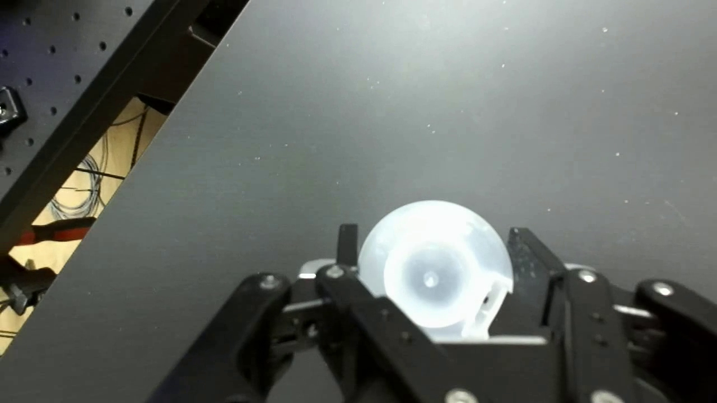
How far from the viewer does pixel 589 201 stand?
24.2cm

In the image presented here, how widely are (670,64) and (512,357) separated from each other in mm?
226

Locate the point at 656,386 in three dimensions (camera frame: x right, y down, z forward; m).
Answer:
(0.080, 0.050, 0.112)

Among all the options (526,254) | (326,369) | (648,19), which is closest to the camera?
(526,254)

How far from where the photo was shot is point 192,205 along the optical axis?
29.4cm

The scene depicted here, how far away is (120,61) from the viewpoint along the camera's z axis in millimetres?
289

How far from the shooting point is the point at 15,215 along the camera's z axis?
1.075ft

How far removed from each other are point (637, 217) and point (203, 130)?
0.281 metres

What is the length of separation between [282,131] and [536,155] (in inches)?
6.38

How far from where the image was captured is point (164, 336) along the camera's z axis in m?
0.305

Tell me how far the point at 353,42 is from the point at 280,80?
5.5 centimetres

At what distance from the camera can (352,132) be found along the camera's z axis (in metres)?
0.268

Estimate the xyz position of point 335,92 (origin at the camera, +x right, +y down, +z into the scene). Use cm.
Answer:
(-1.7, -7.3, 26.8)

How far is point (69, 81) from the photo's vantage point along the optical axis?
0.289 metres

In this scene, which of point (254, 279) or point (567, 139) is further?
point (567, 139)

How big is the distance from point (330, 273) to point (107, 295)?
0.271 m

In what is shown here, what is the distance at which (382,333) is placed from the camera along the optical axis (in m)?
0.088

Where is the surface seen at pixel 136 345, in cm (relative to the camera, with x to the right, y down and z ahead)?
(-17.0, 10.7, 31.1)

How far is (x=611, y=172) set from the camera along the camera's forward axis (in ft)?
0.782

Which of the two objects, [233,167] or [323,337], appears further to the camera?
[233,167]

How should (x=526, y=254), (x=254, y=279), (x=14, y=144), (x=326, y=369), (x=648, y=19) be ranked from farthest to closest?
1. (x=14, y=144)
2. (x=326, y=369)
3. (x=648, y=19)
4. (x=526, y=254)
5. (x=254, y=279)

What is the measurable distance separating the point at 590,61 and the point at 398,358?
0.230 metres

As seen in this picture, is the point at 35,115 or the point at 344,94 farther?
the point at 35,115
